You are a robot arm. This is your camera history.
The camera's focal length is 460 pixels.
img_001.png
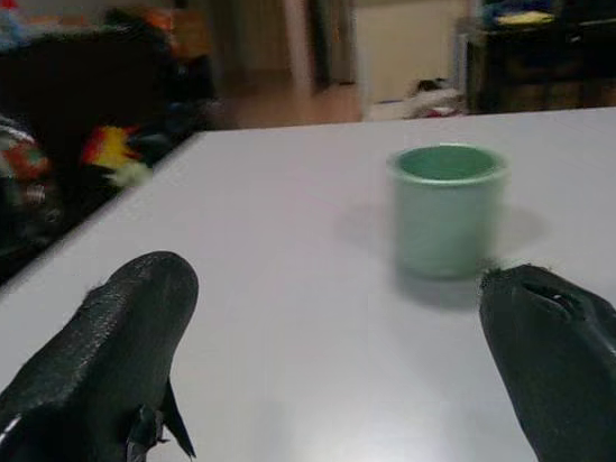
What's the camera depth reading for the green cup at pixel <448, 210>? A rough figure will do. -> About 30 cm
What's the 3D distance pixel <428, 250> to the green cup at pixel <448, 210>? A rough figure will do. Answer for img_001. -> About 3 cm
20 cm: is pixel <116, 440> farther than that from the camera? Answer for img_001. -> No
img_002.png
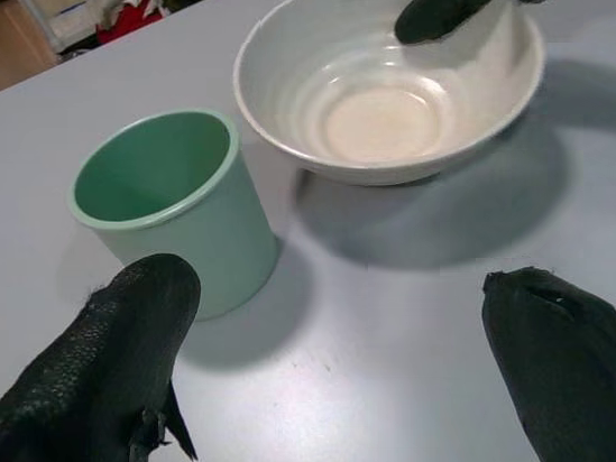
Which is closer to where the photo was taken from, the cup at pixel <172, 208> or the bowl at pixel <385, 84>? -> The cup
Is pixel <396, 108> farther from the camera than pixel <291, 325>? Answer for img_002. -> Yes
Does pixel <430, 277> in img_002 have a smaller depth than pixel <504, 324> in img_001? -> No
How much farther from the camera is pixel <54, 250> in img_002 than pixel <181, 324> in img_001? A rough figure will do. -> 19 cm
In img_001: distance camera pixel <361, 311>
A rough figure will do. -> About 31 cm
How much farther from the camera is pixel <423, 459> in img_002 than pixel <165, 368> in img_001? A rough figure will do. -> 8 cm
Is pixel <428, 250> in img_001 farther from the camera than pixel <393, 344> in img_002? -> Yes
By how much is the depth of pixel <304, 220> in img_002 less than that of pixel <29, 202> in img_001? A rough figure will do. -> 110 cm
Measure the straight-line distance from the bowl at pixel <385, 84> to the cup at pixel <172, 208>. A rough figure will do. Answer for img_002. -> About 19 cm
